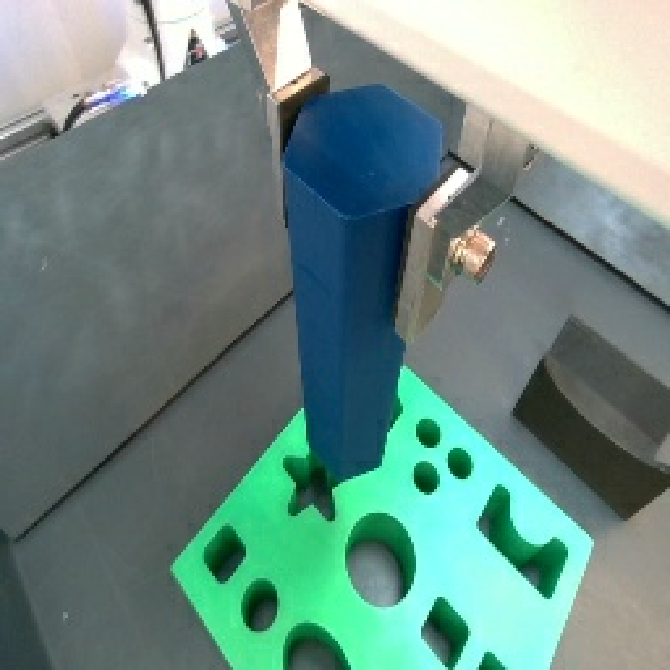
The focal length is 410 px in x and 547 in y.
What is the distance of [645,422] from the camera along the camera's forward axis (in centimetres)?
40.2

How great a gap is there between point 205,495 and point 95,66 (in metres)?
0.548

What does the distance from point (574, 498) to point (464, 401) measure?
0.386ft

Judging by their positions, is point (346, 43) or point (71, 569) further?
point (346, 43)

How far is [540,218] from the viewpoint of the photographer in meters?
0.564

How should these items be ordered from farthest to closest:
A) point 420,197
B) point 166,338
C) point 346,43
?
point 346,43 > point 166,338 > point 420,197

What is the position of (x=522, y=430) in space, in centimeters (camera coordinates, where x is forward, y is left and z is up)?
(41.1, -19.7, -7.0)

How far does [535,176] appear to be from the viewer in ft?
1.881

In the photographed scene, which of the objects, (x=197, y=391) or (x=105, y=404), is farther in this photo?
(x=197, y=391)

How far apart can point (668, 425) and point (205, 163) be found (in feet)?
1.625

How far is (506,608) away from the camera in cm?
28.9

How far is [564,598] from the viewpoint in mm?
292

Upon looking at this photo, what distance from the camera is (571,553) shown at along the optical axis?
30.7 centimetres

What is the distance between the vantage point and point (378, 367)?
176 millimetres

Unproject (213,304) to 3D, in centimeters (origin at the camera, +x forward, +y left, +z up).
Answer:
(43.2, 12.0, 2.6)

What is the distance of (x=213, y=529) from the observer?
0.312m

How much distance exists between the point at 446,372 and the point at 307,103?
340 millimetres

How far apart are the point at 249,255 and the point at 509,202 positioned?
1.224 ft

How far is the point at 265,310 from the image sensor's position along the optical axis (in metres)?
0.468

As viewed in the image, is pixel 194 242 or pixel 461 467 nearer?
pixel 461 467

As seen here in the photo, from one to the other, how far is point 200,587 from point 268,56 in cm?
26.9

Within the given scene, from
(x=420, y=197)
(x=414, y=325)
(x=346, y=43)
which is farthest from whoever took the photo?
(x=346, y=43)

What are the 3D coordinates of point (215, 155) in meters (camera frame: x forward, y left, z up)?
(0.421, 0.115, 0.141)
